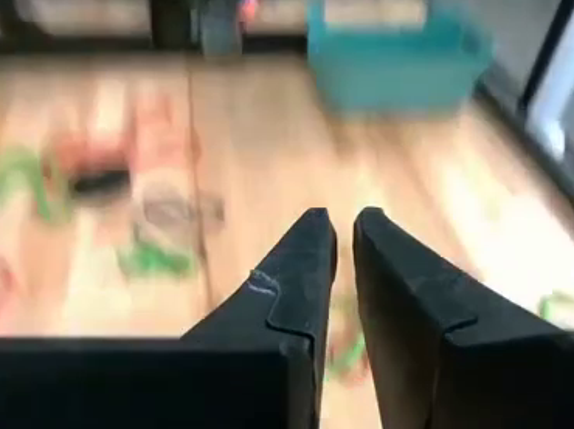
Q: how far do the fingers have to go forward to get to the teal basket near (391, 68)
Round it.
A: I'd say 43 cm.
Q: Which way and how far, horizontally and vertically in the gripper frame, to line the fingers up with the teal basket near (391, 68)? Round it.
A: It's 8 cm right and 6 cm down.
